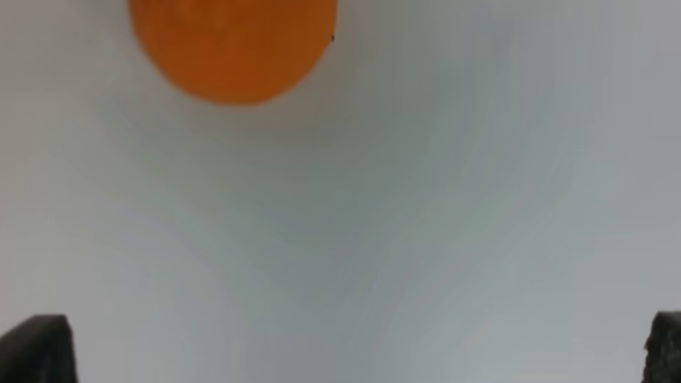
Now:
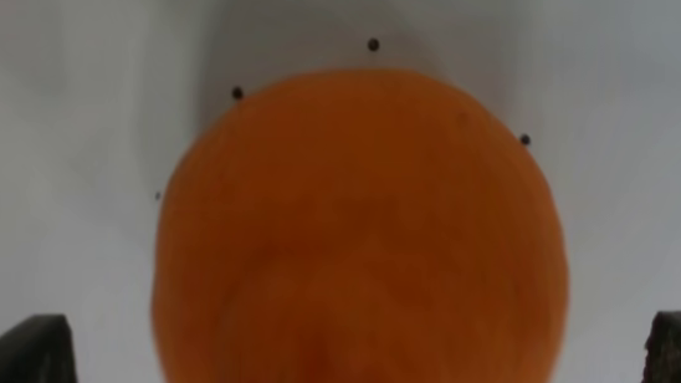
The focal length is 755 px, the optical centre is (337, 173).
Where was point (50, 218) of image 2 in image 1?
[52, 33]
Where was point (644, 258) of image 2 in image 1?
[389, 30]
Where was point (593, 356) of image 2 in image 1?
[372, 93]
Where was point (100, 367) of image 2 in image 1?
[83, 126]
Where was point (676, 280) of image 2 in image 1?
[410, 41]
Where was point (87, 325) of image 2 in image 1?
[75, 99]
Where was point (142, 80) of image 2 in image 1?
out of view
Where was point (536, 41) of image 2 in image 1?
out of view
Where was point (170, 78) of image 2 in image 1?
out of view
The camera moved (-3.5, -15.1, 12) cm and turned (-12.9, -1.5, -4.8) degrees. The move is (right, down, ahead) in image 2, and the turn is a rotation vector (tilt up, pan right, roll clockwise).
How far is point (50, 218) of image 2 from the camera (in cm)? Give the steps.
Match in image 1: (52, 33)
Lens distortion: small
Without the rotation = (52, 33) rotated by (12.9, 1.5, 4.8) degrees = (75, -176)
Disparity in y = -176 - 218 = -394 px
Pixels from centre = -176 - 173 = -349 px
Depth = (focal length × move down - pixels from centre × move ahead) / disparity = (755 × (-15.1) - (-349) × 12) / (-394) = (-11400.5 - (-4188)) / (-394) = -7212.5 / (-394) = 18.3 cm
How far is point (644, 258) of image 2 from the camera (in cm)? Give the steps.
Match in image 1: (389, 30)
Lens distortion: small
Without the rotation = (389, 30) rotated by (12.9, 1.5, 4.8) degrees = (434, -151)
Disparity in y = -151 - 258 = -409 px
Pixels from centre = -151 - 173 = -324 px
Depth = (focal length × move down - pixels from centre × move ahead) / disparity = (755 × (-15.1) - (-324) × 12) / (-409) = (-11400.5 - (-3888)) / (-409) = -7512.5 / (-409) = 18.4 cm
